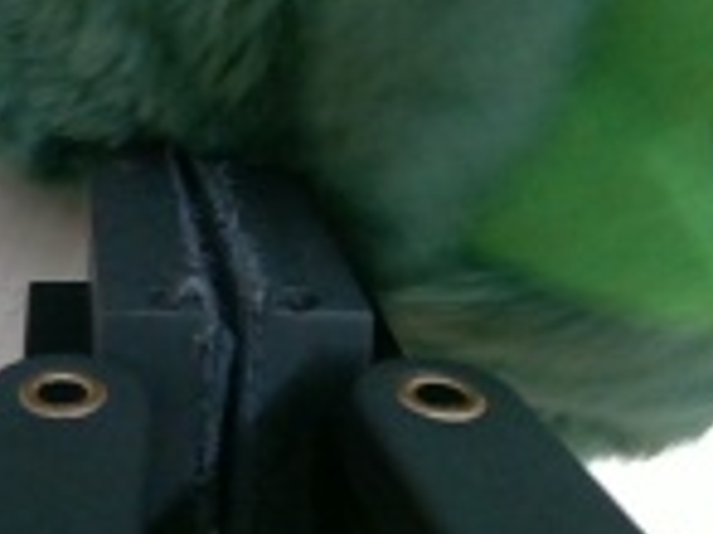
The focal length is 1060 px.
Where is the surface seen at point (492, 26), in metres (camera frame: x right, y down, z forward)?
(0.010, -0.018, 0.083)

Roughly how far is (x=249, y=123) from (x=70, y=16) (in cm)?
2.3

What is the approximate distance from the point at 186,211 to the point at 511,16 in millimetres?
30

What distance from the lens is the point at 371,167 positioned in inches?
3.38

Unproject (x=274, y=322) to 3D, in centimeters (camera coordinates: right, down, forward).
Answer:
(-0.6, 0.4, 7.6)

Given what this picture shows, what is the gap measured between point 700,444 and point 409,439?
7.2 cm

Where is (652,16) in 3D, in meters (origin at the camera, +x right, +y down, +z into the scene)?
(0.022, -0.019, 0.086)

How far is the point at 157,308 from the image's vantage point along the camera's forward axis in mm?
75

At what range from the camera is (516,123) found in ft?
0.261

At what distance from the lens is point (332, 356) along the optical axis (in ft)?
0.256

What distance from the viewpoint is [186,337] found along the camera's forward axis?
2.95 inches

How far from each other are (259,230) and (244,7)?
0.065 ft

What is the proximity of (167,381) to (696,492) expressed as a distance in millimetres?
75

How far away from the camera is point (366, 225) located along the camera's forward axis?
0.292 feet

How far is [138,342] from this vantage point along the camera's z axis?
0.074 metres

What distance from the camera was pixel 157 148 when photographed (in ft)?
0.310

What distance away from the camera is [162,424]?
76mm

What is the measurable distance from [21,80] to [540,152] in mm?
57
